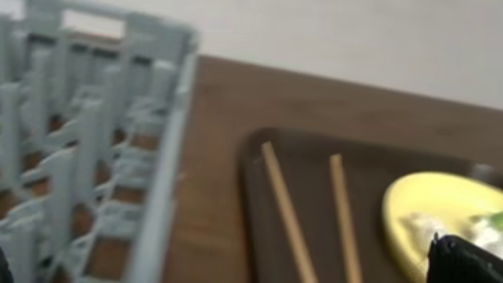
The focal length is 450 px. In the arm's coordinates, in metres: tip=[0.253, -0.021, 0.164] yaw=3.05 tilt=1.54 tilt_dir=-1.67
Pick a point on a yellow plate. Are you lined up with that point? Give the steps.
Yellow plate: at (448, 196)
Where the gripper would land if lowered straight down: below the picture
Error right in the picture ≈ 0.271 m
Error up in the picture ≈ 0.272 m
Picture right, in the arm's axes = (cos(yaw), sin(yaw)) = (cos(3.05), sin(3.05)) = (-0.996, 0.091)
Picture up, in the arm's axes = (-sin(yaw), cos(yaw)) = (-0.091, -0.996)
Move = error right · picture right + error up · picture up = 0.271 · (-0.996, 0.091) + 0.272 · (-0.091, -0.996) = (-0.295, -0.246) m
Target = tip + move = (0.253, -0.021) + (-0.295, -0.246) = (-0.042, -0.267) m
Length of the move = √((-0.295)² + (-0.246)²) = 0.384 m
Lined up (within 0.02 m)? 0.384 ≥ 0.02, so no
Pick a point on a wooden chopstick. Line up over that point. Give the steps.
Wooden chopstick: at (342, 204)
Where the gripper would land if lowered straight down: below the picture
Error right in the picture ≈ 0.159 m
Error up in the picture ≈ 0.242 m
Picture right, in the arm's axes = (cos(yaw), sin(yaw)) = (cos(3.05), sin(3.05)) = (-0.996, 0.091)
Picture up, in the arm's axes = (-sin(yaw), cos(yaw)) = (-0.091, -0.996)
Move = error right · picture right + error up · picture up = 0.159 · (-0.996, 0.091) + 0.242 · (-0.091, -0.996) = (-0.180, -0.227) m
Target = tip + move = (0.253, -0.021) + (-0.180, -0.227) = (0.073, -0.248) m
Length of the move = √((-0.180)² + (-0.227)²) = 0.290 m
Lined up already (within 0.02 m)? 0.290 ≥ 0.02, so no
